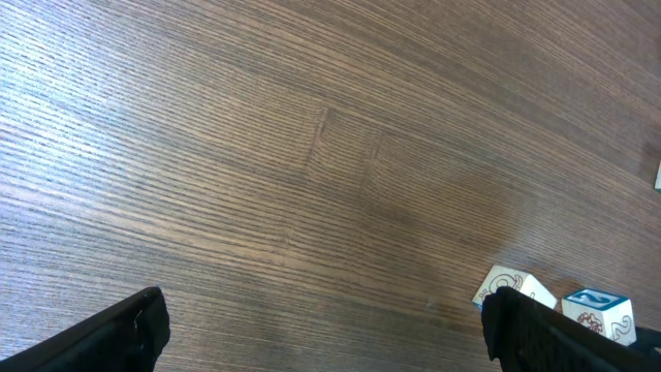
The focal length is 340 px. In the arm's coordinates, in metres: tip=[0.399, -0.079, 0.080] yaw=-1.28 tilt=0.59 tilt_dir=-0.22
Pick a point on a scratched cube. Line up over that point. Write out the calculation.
Scratched cube: pixel (600, 309)
Spot straight below the gripper: (277, 256)
Gap right in the picture ≈ 0.214 m
Gap up in the picture ≈ -0.040 m
Picture right, in the arm's axes = (cos(yaw), sin(yaw)) = (cos(-1.28), sin(-1.28)) = (0.287, -0.958)
Picture up, in the arm's axes = (-sin(yaw), cos(yaw)) = (0.958, 0.287)
Move = gap right × picture right + gap up × picture up = 0.214 × (0.287, -0.958) + (-0.040) × (0.958, 0.287) = (0.023, -0.216) m
Goal = tip + move = (0.399, -0.079) + (0.023, -0.216) = (0.422, -0.295) m
Length of the move = √(0.023² + (-0.216)²) = 0.217 m
Lined up before the move (within 0.02 m)? 0.217 ≥ 0.02, so no
